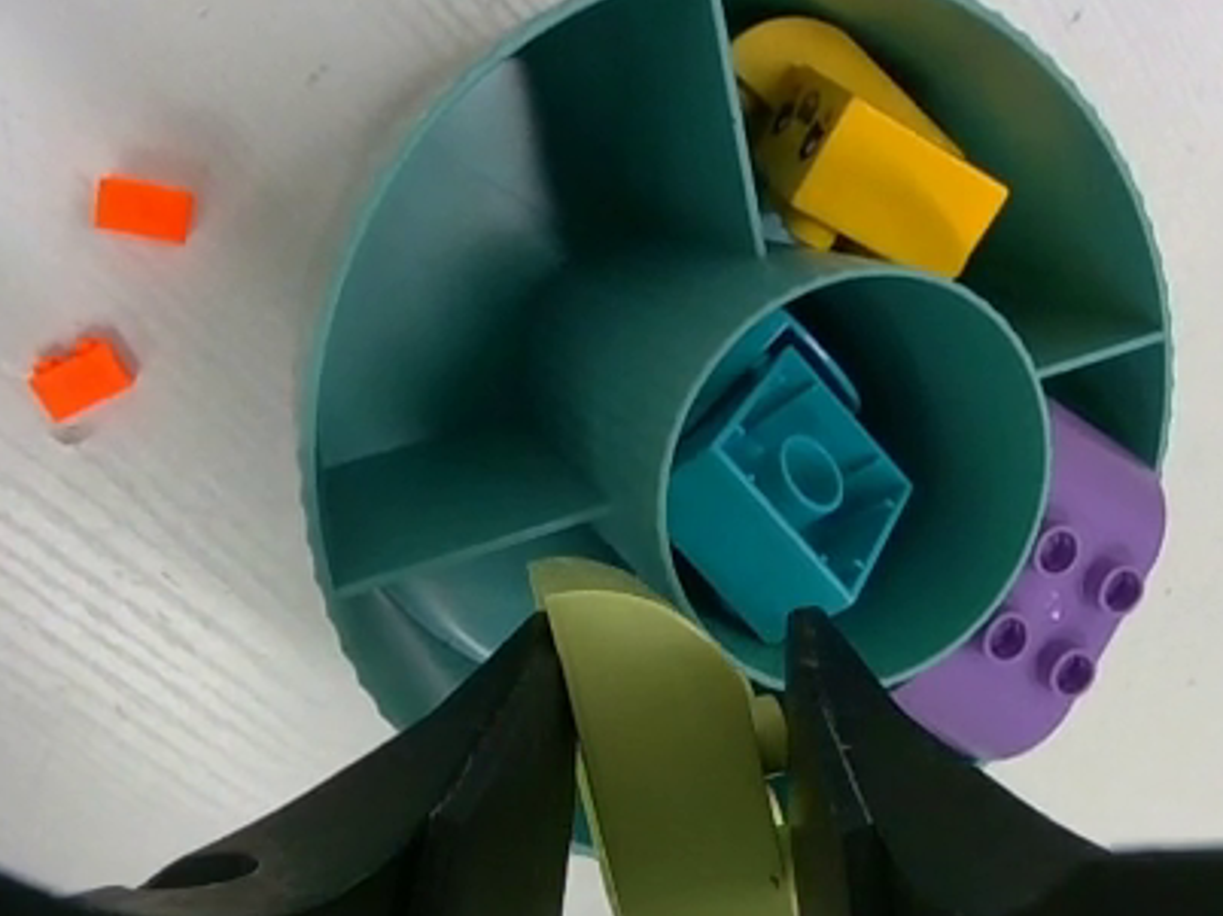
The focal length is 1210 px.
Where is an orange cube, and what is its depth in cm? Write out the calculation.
Position in the image: (150, 211)
Edges: (95, 199), (190, 218)
Apparent span = sqrt((190 - 95)^2 + (218 - 199)^2) = 97 px
Real span ≈ 1.7 cm
Depth = focal length * real span / apparent span = 1210 * 1.7 / 97 = 21.2 cm
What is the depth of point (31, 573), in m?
0.241
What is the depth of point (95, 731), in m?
0.253
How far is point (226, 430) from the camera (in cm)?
24.8
